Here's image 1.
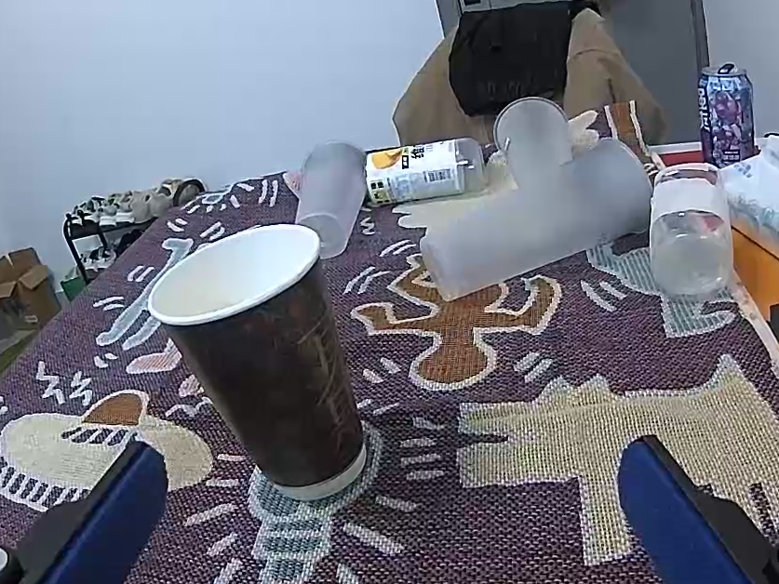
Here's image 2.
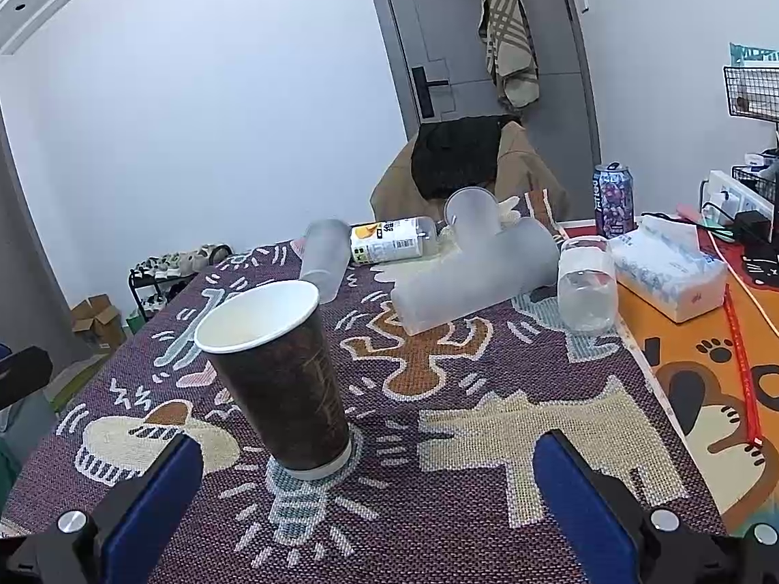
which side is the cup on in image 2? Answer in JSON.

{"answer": "left"}

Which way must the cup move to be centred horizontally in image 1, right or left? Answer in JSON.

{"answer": "right"}

